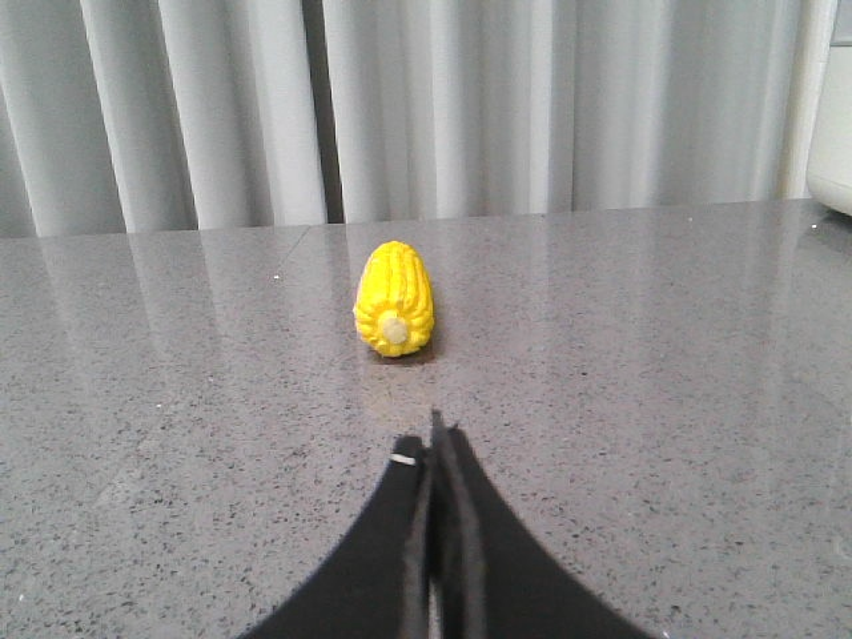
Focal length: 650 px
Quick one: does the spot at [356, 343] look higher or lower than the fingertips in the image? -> Higher
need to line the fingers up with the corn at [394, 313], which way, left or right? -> Left
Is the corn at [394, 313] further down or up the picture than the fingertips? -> Up
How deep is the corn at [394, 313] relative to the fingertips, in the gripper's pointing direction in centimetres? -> 26.4 cm
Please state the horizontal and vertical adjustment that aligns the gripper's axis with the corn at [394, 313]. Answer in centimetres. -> Left by 2.1 cm; down by 7.1 cm
